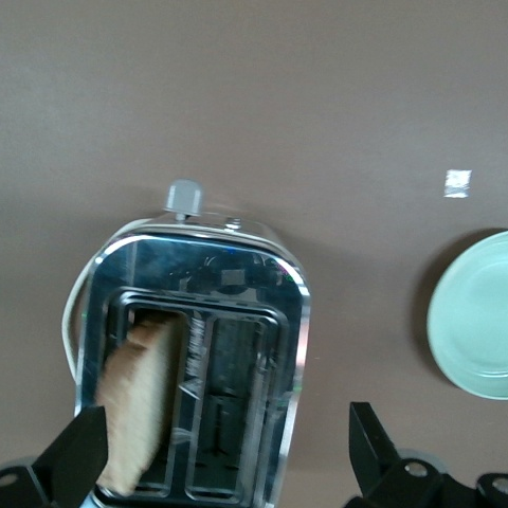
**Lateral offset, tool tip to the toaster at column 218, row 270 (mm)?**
14 millimeters to the left

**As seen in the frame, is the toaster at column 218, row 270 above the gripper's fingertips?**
Yes

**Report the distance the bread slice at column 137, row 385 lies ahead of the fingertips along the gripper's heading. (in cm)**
~8.2 centimeters

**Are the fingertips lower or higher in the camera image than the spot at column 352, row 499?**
Higher

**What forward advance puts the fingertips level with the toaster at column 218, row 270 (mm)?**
~105 millimeters

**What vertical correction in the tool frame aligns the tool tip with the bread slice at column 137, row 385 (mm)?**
22 millimeters down

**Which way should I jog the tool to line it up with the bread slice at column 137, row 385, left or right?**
Left

